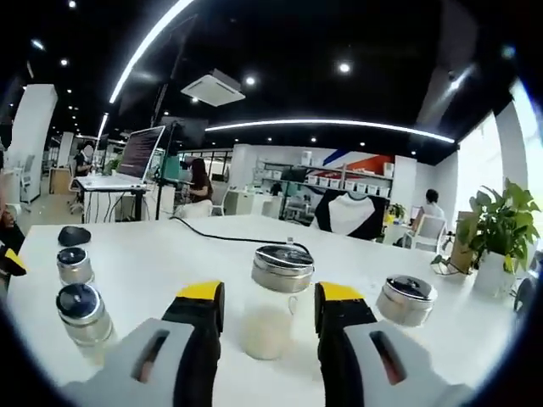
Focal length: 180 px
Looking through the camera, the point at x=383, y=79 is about 189.6 cm away.
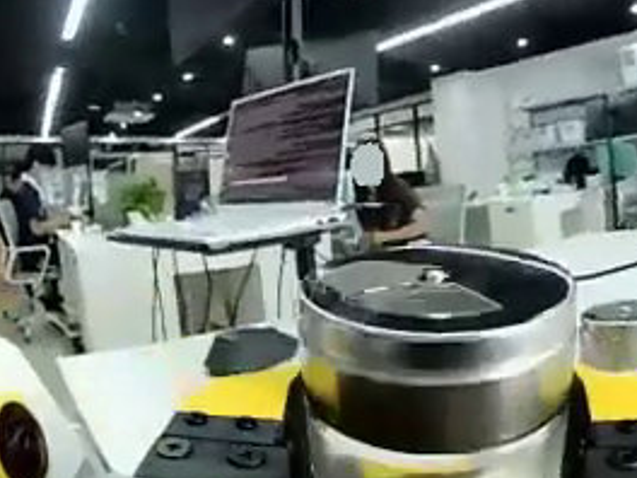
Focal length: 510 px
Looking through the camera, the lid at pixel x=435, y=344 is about 7.7 cm away.
